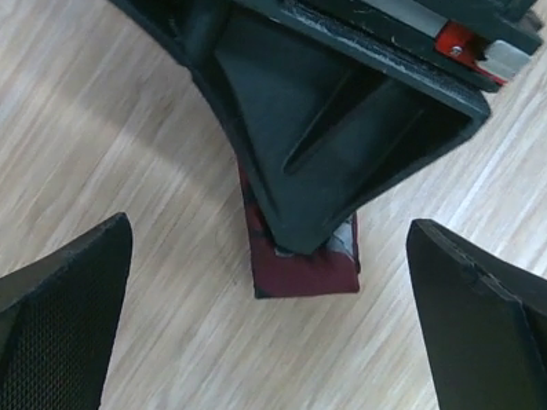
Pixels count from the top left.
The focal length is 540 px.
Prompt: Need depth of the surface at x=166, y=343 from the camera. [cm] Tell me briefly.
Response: Somewhere near 19.8 centimeters.

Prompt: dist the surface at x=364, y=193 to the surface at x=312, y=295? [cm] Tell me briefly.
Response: approx 4.7 centimeters

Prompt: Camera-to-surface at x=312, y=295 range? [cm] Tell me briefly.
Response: It's about 18.0 centimeters away.

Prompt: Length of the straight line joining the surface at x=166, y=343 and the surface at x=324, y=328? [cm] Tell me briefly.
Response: The distance is about 5.7 centimeters.

